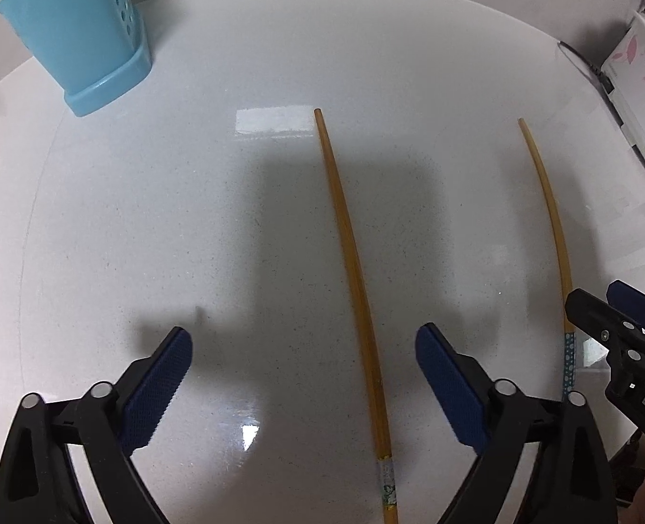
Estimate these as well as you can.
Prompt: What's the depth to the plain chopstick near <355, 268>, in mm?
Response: about 138 mm

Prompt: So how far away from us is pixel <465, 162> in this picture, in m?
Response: about 0.158 m

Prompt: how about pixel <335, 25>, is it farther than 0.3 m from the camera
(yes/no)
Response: no

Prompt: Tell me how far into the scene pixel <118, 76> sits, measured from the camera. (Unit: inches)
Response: about 5.5 in

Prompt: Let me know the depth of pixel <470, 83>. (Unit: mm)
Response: about 178 mm

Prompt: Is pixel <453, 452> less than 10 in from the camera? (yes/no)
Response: yes

